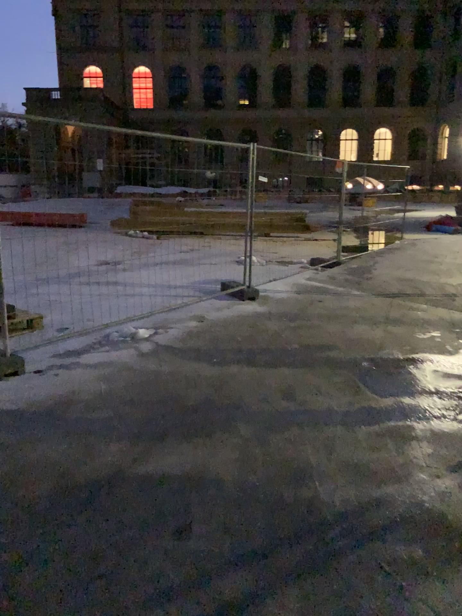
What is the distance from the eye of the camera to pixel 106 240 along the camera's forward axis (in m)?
4.68

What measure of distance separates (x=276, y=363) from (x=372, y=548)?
230cm

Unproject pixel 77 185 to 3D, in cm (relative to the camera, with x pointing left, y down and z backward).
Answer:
(129, -98, -430)

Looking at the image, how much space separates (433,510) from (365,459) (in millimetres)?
499

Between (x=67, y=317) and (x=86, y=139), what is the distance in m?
1.53

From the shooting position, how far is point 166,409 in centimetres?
347

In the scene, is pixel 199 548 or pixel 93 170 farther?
pixel 93 170

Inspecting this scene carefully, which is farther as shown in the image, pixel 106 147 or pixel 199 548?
pixel 106 147

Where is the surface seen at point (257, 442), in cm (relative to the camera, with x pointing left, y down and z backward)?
(-16, 84, -305)

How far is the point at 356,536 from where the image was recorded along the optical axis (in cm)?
225

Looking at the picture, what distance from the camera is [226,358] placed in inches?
177

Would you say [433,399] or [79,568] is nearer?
[79,568]

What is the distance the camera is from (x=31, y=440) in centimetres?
300

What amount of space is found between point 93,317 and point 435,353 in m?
3.15

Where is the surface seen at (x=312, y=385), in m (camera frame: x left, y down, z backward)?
(-0.64, 0.65, -3.97)

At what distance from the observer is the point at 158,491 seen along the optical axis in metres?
2.54

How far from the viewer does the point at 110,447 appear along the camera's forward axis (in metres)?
2.93

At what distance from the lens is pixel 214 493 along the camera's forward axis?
8.32 feet

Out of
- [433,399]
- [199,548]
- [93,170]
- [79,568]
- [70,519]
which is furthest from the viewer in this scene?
[93,170]

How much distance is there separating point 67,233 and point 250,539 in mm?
2992

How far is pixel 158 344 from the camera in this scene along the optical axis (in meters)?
4.75

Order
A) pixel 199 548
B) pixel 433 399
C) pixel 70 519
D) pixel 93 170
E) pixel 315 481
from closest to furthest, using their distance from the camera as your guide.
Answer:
1. pixel 199 548
2. pixel 70 519
3. pixel 315 481
4. pixel 433 399
5. pixel 93 170

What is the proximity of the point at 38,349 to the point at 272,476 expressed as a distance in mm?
2532
